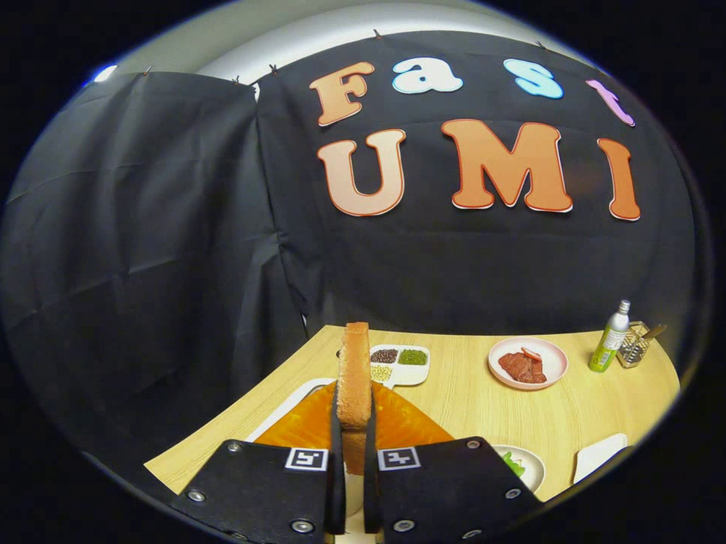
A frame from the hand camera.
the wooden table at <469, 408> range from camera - 37.2cm.
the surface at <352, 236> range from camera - 88.5cm.
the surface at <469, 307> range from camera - 74.6cm.
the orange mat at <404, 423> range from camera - 8.8cm.
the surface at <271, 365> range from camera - 92.1cm.
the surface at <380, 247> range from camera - 84.5cm.
